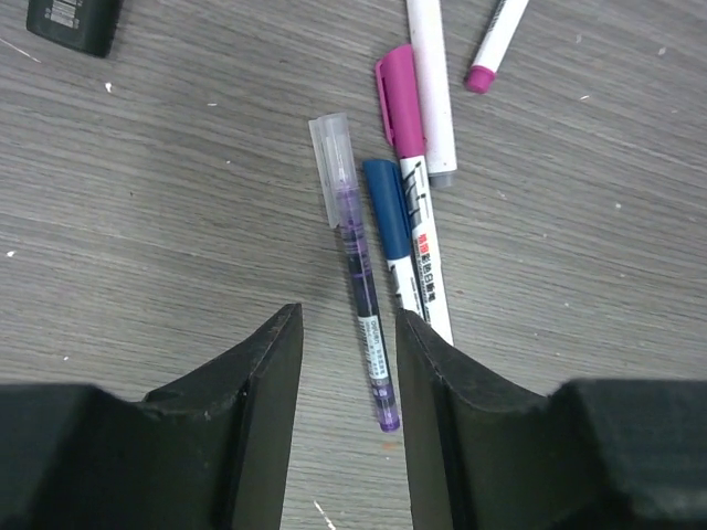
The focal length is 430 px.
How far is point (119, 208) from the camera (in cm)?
16.6
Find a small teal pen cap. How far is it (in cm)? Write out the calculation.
Pixel: (383, 179)
Edge pixels: (379, 161), (403, 256)
Size in the image = √((403 − 379)² + (256 − 161)²) = 98 px
Real size ≈ 4.0 cm
Depth = focal length × real size ÷ size in the image = 430 × 4.0 ÷ 98 = 17.6 cm
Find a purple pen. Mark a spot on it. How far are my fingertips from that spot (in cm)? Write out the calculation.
Where the fingertips would meet: pixel (347, 315), depth ≈ 14.9 cm
Purple pen: pixel (329, 129), depth ≈ 16.5 cm
Ahead = object depth − fingertip depth = 16.5 − 14.9 = 1.6 cm
Right of the fingertips ≈ -0.7 cm
Down from the fingertips ≈ -6.9 cm
Straight-line distance = √(ahead² + right² + down²) = √(1.6² + (-0.7)² + (-6.9)²) = 7.1 cm
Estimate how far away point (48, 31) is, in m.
0.14
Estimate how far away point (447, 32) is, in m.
0.17
